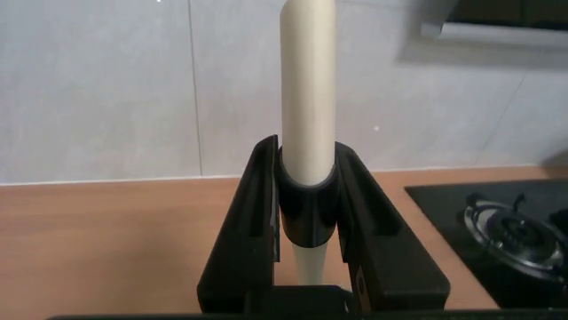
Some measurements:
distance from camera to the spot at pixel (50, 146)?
Approx. 60.2cm
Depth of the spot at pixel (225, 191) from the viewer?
Approx. 67.1cm
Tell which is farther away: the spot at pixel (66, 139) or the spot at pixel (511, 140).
The spot at pixel (511, 140)
